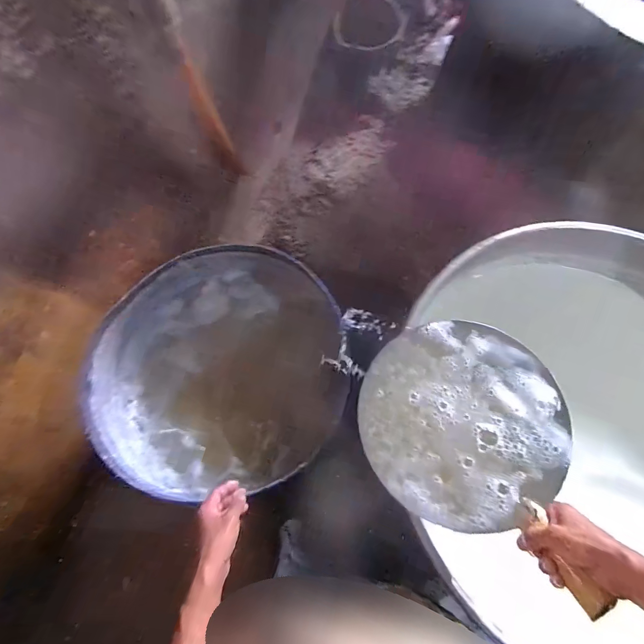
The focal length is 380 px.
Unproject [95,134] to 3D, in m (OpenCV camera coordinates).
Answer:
(-0.471, -0.391, 0.789)

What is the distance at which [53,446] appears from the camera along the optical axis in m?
0.98

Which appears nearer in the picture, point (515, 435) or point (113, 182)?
point (515, 435)

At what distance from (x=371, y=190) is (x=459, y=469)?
141.2 centimetres

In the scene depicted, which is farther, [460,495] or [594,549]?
[460,495]

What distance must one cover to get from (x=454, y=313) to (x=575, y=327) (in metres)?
0.29

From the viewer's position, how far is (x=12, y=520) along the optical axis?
939mm

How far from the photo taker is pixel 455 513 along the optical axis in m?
0.50

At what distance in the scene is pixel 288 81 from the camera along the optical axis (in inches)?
60.02

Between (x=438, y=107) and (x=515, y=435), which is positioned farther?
(x=438, y=107)

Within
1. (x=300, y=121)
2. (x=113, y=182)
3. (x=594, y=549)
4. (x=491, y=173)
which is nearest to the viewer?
(x=594, y=549)

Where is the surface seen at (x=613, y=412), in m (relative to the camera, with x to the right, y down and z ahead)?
(0.734, 0.228, 0.942)

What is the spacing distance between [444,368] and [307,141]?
1474 mm

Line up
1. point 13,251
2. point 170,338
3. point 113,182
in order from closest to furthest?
1. point 13,251
2. point 113,182
3. point 170,338

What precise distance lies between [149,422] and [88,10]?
0.83 metres

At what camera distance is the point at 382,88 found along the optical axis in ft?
5.61

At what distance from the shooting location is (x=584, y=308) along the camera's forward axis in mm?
925

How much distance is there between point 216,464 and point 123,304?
0.43 meters

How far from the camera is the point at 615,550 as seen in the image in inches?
15.55

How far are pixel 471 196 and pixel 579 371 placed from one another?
779 mm

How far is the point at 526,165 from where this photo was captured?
50.56 inches

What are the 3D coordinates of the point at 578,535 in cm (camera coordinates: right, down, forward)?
(28.9, 24.1, 42.1)

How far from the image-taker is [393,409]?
546 millimetres
